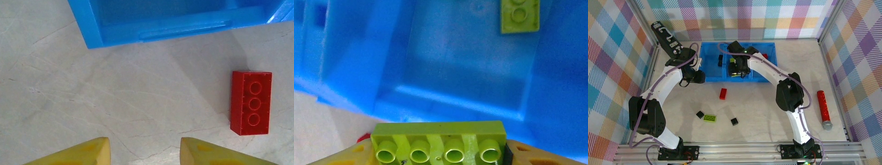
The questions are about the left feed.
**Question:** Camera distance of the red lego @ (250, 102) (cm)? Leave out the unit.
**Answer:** 20.9

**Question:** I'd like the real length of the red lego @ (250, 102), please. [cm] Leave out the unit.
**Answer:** 6.4

